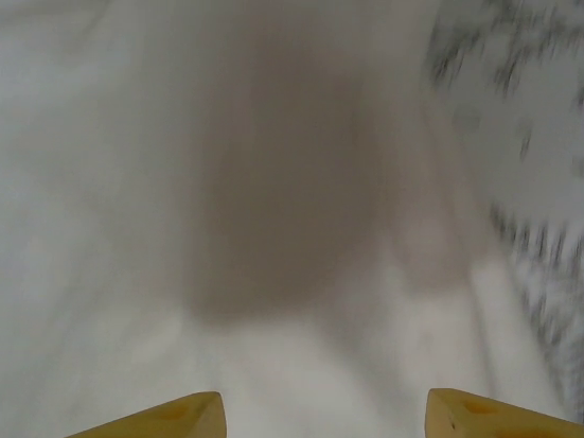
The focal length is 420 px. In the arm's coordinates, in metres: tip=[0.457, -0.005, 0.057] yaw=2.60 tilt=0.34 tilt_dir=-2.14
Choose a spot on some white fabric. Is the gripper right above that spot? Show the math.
White fabric: pixel (227, 202)
Where the gripper would land: (323, 353)
Offset right in the image ≈ -0.028 m
Offset up in the image ≈ 0.047 m
Image right, in the arm's axes = (cos(yaw), sin(yaw)) = (cos(2.60), sin(2.60)) = (-0.857, 0.516)
Image up, in the arm's axes = (-sin(yaw), cos(yaw)) = (-0.516, -0.857)
Move = offset right * image right + offset up * image up = -0.028 * (-0.857, 0.516) + 0.047 * (-0.516, -0.857) = (0.000, -0.055) m
Target = tip + move = (0.457, -0.005) + (0.000, -0.055) = (0.457, -0.060) m
Distance to move = sqrt(0.000^2 + (-0.055)^2) = 0.055 m
Lined up (within 0.02 m)? 0.055 >= 0.02, so no
